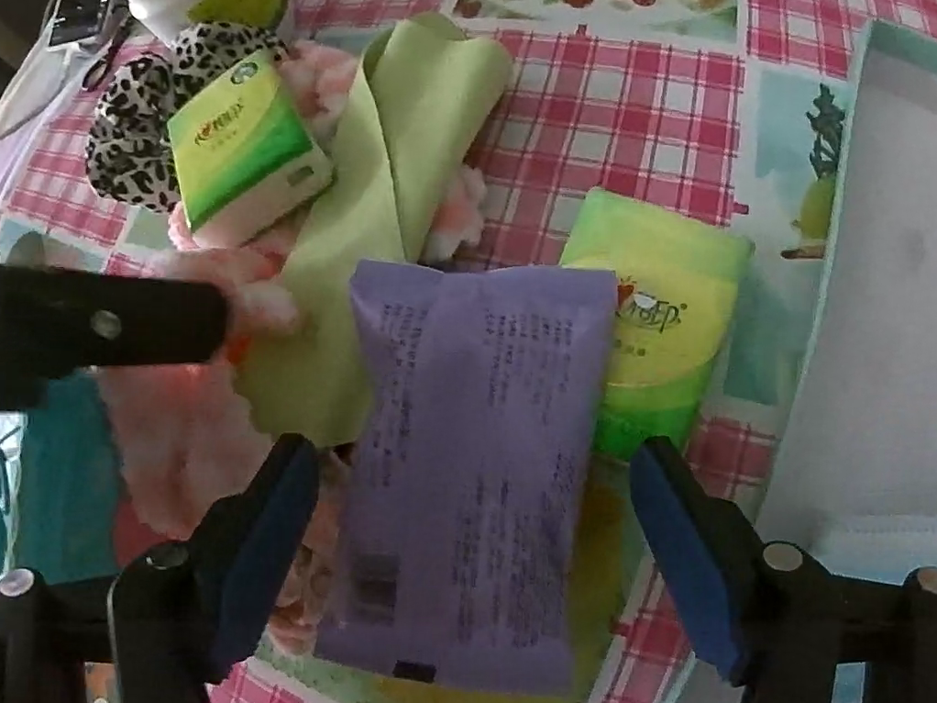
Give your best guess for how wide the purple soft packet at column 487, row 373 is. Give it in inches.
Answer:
1.9 in.
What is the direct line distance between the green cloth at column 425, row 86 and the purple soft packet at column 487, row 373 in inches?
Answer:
3.9 in.
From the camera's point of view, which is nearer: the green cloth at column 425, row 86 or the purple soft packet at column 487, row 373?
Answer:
The purple soft packet.
